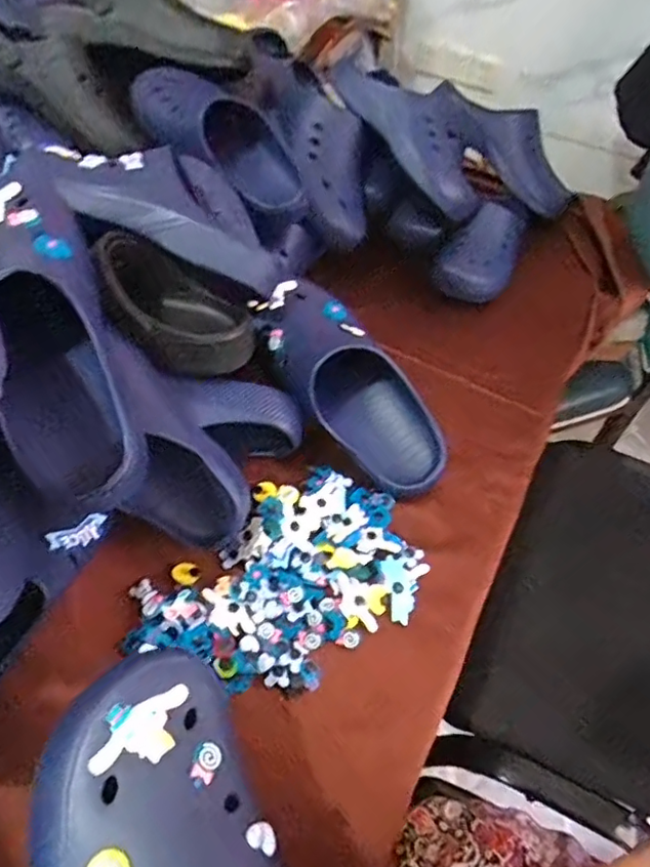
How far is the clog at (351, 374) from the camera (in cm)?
62.2
